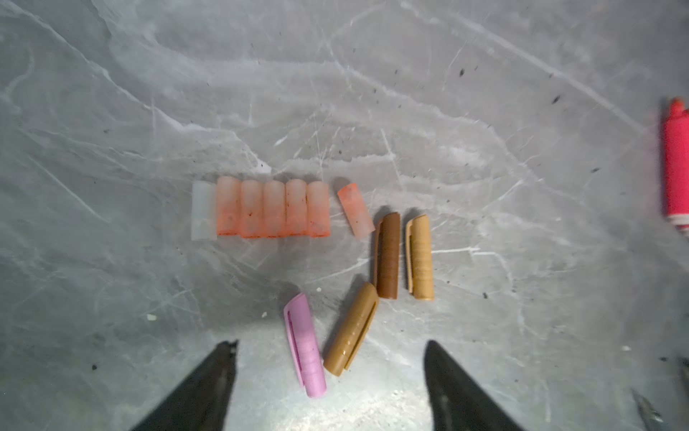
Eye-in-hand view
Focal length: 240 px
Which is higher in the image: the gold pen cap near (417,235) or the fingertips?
The gold pen cap near (417,235).
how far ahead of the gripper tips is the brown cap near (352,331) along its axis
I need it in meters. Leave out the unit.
0.050
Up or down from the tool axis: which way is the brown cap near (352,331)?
down
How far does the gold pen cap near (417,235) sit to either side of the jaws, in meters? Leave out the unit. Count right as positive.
+0.066
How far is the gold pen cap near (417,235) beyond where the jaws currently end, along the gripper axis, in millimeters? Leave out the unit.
92
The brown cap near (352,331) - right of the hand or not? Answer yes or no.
Yes.
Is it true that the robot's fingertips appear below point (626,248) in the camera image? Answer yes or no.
Yes.
